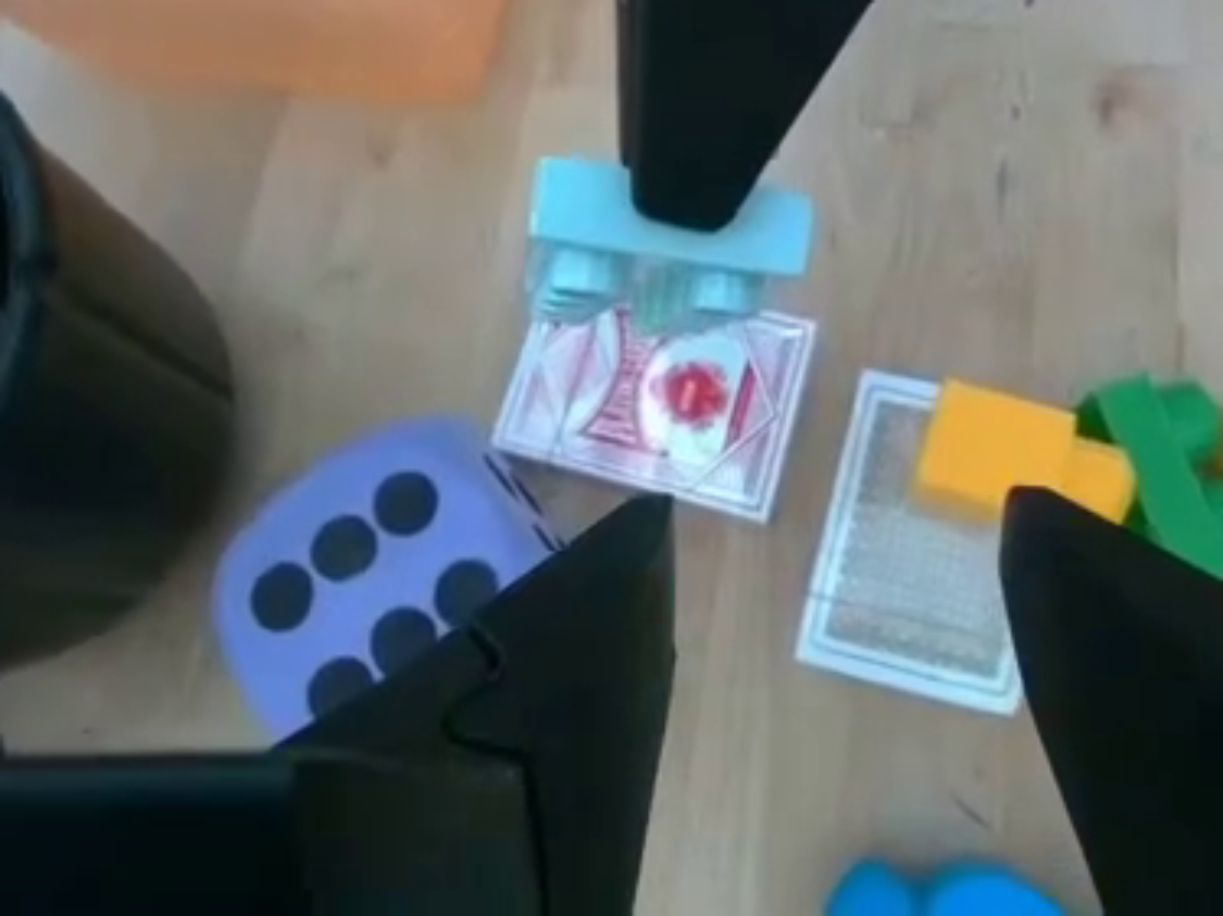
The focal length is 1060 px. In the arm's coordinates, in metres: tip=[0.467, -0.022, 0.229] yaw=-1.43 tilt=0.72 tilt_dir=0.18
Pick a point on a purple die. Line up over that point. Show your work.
Purple die: pixel (353, 581)
Going straight down, the gripper lands at: (805, 668)
Gap right in the picture: about -0.112 m
Gap up in the picture: about 0.018 m
Picture right, in the arm's axes = (cos(yaw), sin(yaw)) = (cos(-1.43), sin(-1.43)) = (0.140, -0.990)
Picture up, in the arm's axes = (-sin(yaw), cos(yaw)) = (0.990, 0.140)
Move = gap right * picture right + gap up * picture up = -0.112 * (0.140, -0.990) + 0.018 * (0.990, 0.140) = (0.002, 0.113) m
Target = tip + move = (0.467, -0.022) + (0.002, 0.113) = (0.469, 0.091) m
Distance to move = sqrt(0.002^2 + 0.113^2) = 0.113 m
Lined up already (within 0.02 m)? 0.113 >= 0.02, so no
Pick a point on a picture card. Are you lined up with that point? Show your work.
Picture card: pixel (657, 396)
Going straight down, the gripper lands at: (805, 668)
Gap right in the picture: about -0.044 m
Gap up in the picture: about 0.083 m
Picture right, in the arm's axes = (cos(yaw), sin(yaw)) = (cos(-1.43), sin(-1.43)) = (0.140, -0.990)
Picture up, in the arm's axes = (-sin(yaw), cos(yaw)) = (0.990, 0.140)
Move = gap right * picture right + gap up * picture up = -0.044 * (0.140, -0.990) + 0.083 * (0.990, 0.140) = (0.076, 0.055) m
Target = tip + move = (0.467, -0.022) + (0.076, 0.055) = (0.543, 0.033) m
Distance to move = sqrt(0.076^2 + 0.055^2) = 0.094 m
Lined up (within 0.02 m)? 0.094 >= 0.02, so no
